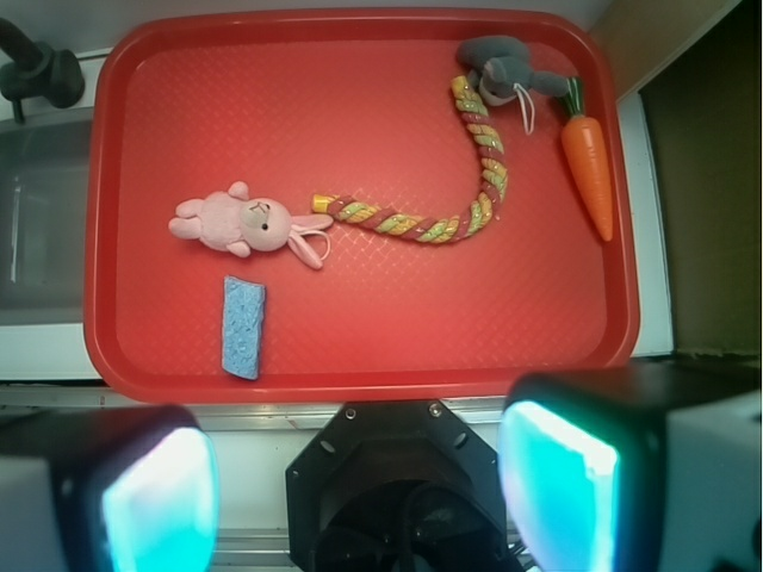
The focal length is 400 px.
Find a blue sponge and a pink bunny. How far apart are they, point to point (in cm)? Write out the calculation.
Blue sponge: at (244, 325), depth ≈ 28.2 cm
Pink bunny: at (244, 222), depth ≈ 28.2 cm
Gap across the image ≈ 7.5 cm
Depth gap = 28.2 - 28.2 = 0.0 cm
Distance = sqrt(gap across the image^2 + depth gap^2) = sqrt(7.5^2 + 0.0^2) = 7.5 cm
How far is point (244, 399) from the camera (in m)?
0.28
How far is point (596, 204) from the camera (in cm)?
29.6
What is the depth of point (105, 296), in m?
0.29
